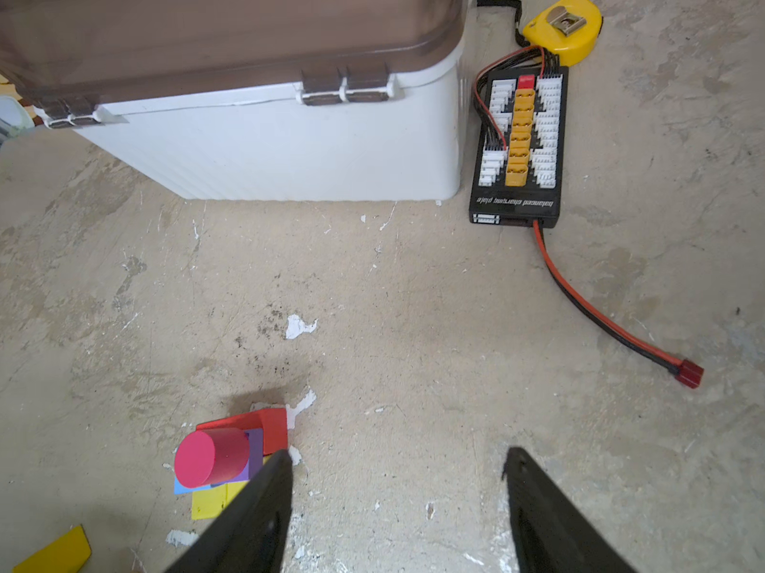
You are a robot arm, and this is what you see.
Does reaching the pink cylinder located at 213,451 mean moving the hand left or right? Easy: left.
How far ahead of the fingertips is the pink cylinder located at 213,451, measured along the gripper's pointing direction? 68 mm in the pointing direction.
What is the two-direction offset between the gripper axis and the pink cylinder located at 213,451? Shift 106 mm left and 82 mm down.
